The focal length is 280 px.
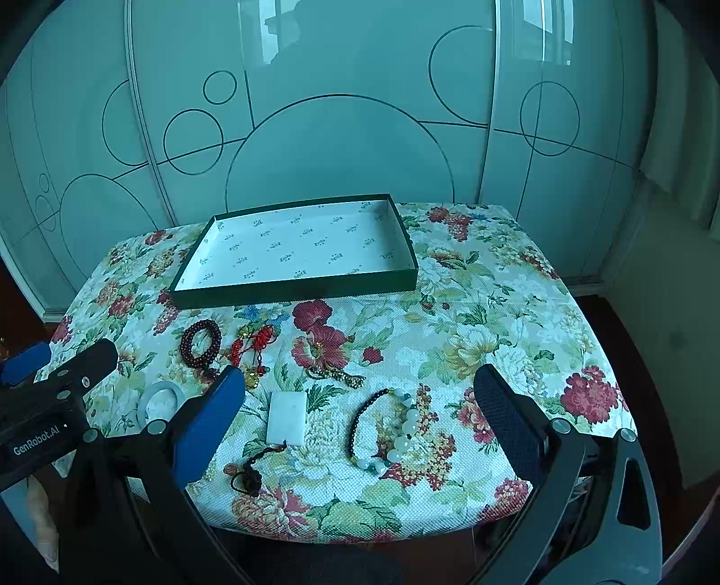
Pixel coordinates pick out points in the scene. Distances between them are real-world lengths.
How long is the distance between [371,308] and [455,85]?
0.441m

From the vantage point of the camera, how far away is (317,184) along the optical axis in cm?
53.1

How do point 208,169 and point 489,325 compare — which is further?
point 208,169

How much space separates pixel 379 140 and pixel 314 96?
14.9cm

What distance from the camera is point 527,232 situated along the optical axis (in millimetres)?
666

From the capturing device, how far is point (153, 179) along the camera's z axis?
471mm

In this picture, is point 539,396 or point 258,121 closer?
point 539,396

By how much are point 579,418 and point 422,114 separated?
1.757 ft

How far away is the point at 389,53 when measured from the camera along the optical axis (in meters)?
0.352

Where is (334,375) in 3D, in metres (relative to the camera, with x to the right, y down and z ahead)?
(-0.026, 0.083, 0.262)

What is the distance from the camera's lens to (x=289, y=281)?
0.314m

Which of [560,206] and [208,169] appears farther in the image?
[560,206]

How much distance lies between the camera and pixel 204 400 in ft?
0.256

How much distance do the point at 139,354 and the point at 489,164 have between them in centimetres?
72.2

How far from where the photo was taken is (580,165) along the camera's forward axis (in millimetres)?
512

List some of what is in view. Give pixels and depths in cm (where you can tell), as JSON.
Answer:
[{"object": "pale jade bangle", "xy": [160, 398]}, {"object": "empty green box", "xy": [293, 294], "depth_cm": 33.1}, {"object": "red cord charm", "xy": [252, 344]}, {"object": "dark red bead bracelet", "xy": [200, 340]}, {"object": "dark cord", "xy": [251, 481]}, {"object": "jade bead bracelet", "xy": [392, 432]}]

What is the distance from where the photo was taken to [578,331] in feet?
0.922

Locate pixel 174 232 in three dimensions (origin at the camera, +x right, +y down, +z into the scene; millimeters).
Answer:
(-408, -127, 503)
